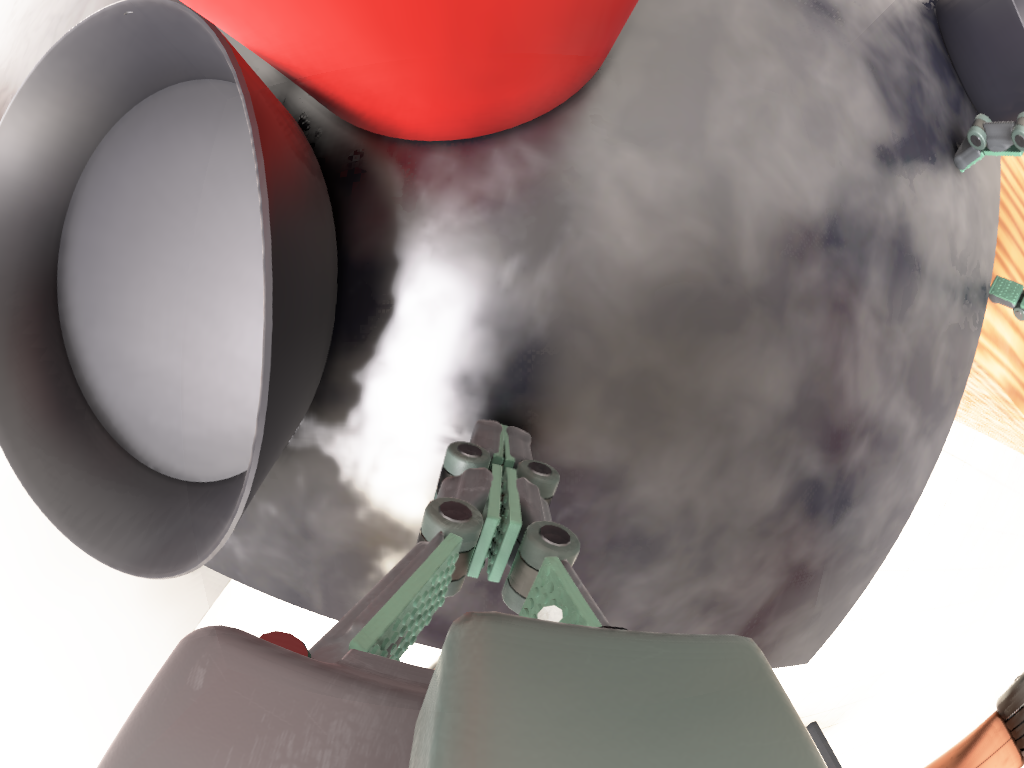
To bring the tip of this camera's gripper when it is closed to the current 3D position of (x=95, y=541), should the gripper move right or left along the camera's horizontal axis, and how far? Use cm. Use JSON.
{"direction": "left", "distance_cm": 21.5}

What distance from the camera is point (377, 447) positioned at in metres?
0.197

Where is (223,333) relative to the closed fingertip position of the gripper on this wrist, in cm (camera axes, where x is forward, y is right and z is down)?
(0.5, -13.7, -5.9)

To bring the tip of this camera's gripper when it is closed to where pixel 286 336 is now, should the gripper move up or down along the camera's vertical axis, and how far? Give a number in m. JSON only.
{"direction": "up", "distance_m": 0.048}

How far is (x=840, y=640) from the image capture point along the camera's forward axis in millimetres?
1632

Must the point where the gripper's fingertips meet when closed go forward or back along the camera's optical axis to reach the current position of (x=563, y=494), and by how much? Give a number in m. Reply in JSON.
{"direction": "forward", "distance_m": 0.036}

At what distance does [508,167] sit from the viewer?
163 millimetres

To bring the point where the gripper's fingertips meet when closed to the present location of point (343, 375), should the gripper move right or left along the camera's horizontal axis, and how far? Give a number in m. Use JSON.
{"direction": "left", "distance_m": 0.072}

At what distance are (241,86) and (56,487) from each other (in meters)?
0.245

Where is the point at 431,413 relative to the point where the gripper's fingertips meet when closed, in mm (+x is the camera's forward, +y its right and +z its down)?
(23, -31, -20)

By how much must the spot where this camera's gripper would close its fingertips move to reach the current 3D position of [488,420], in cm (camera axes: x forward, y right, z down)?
(1.2, -0.4, -1.8)

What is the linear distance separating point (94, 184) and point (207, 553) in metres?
0.234

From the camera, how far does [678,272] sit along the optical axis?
0.176 m

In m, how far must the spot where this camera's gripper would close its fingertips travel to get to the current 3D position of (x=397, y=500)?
0.068

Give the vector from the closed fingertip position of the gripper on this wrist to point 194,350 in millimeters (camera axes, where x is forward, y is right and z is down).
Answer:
(7, -159, -51)

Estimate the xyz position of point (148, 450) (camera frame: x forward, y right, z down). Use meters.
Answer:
(0.191, -0.226, 0.041)

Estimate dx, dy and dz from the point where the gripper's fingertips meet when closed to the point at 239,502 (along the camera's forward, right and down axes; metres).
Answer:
(-0.054, -0.083, 0.005)

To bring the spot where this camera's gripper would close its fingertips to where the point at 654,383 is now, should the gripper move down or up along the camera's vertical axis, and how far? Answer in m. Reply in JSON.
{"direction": "up", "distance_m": 0.034}

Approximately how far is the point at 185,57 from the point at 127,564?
246 millimetres

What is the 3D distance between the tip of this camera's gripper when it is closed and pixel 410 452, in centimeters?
5.1
